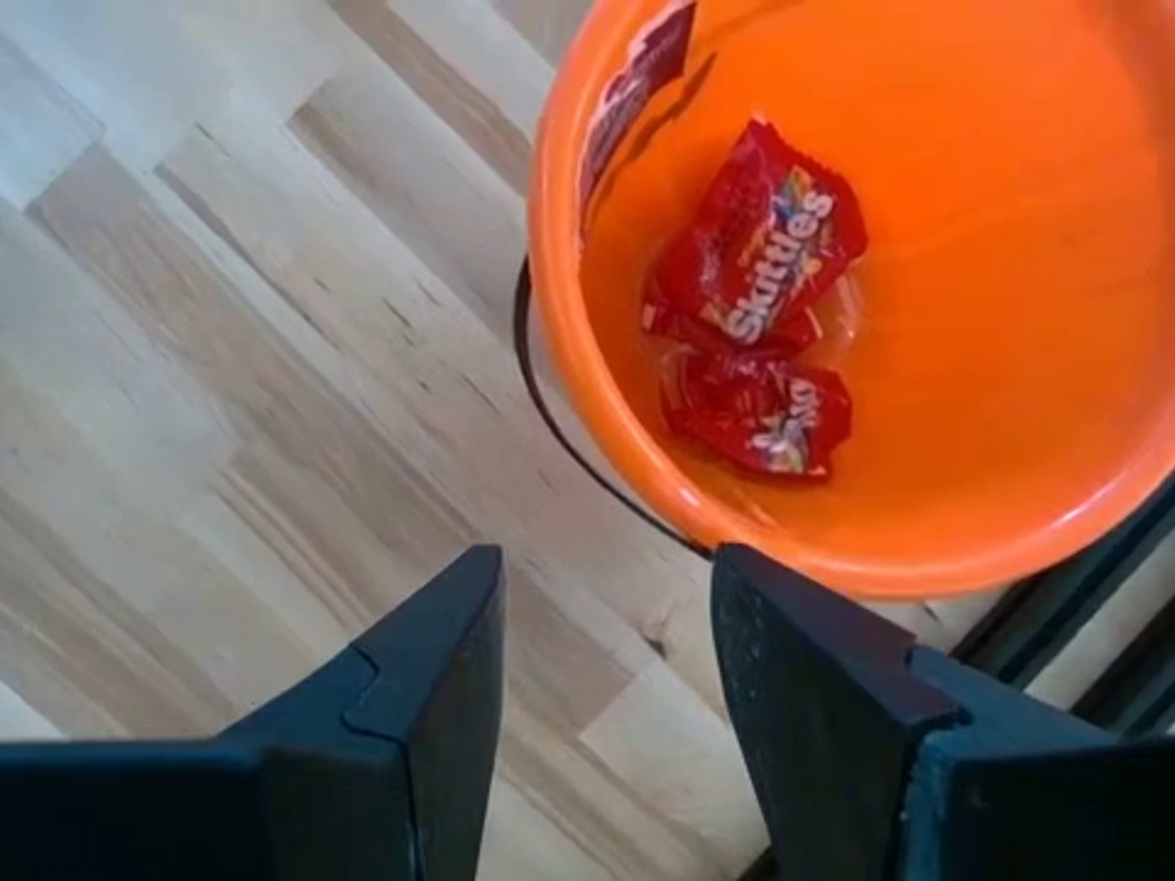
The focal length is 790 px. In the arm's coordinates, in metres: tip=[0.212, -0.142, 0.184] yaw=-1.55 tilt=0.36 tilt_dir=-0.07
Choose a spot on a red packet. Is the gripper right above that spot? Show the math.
Red packet: at (755, 405)
Spot straight below the gripper: (556, 486)
Offset right in the picture ≈ 0.068 m
Offset up in the picture ≈ 0.031 m
Picture right, in the arm's axes = (cos(yaw), sin(yaw)) = (cos(-1.55), sin(-1.55)) = (0.021, -1.000)
Picture up, in the arm's axes = (-sin(yaw), cos(yaw)) = (1.000, 0.021)
Move = offset right · picture right + offset up · picture up = 0.068 · (0.021, -1.000) + 0.031 · (1.000, 0.021) = (0.032, -0.067) m
Goal = tip + move = (0.212, -0.142) + (0.032, -0.067) = (0.244, -0.209) m
Distance to move = √(0.032² + (-0.067)²) = 0.074 m
Lined up (within 0.02 m)? 0.074 ≥ 0.02, so no
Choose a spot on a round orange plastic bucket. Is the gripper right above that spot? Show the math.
Round orange plastic bucket: at (1031, 126)
Spot straight below the gripper: (556, 486)
Offset right in the picture ≈ 0.125 m
Offset up in the picture ≈ 0.104 m
Picture right, in the arm's axes = (cos(yaw), sin(yaw)) = (cos(-1.55), sin(-1.55)) = (0.021, -1.000)
Picture up, in the arm's axes = (-sin(yaw), cos(yaw)) = (1.000, 0.021)
Move = offset right · picture right + offset up · picture up = 0.125 · (0.021, -1.000) + 0.104 · (1.000, 0.021) = (0.107, -0.123) m
Goal = tip + move = (0.212, -0.142) + (0.107, -0.123) = (0.319, -0.265) m
Distance to move = √(0.107² + (-0.123)²) = 0.163 m
Lined up (within 0.02 m)? 0.163 ≥ 0.02, so no
